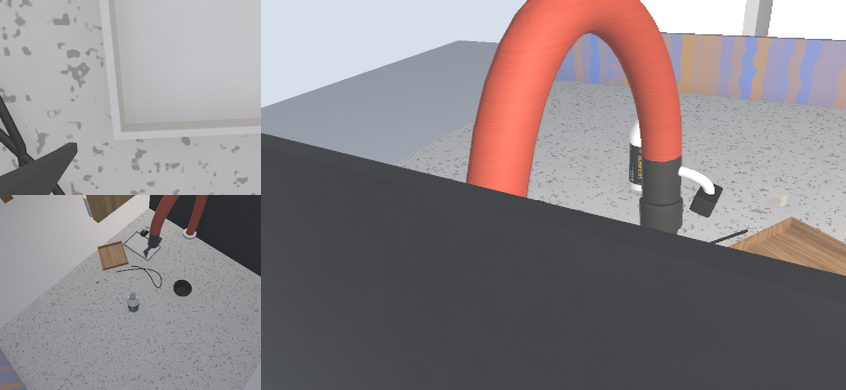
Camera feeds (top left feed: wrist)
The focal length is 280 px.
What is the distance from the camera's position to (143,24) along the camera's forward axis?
6.61 inches

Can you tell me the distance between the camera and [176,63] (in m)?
0.169

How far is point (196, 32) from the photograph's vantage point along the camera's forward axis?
6.46 inches

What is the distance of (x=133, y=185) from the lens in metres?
0.194

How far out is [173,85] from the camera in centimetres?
17.3

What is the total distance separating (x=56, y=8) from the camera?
17.7cm

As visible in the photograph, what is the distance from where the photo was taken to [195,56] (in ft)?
0.548

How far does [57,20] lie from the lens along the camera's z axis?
0.584ft
